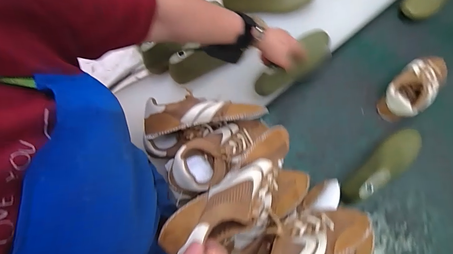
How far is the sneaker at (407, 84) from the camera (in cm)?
64.5
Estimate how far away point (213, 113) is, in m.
0.454
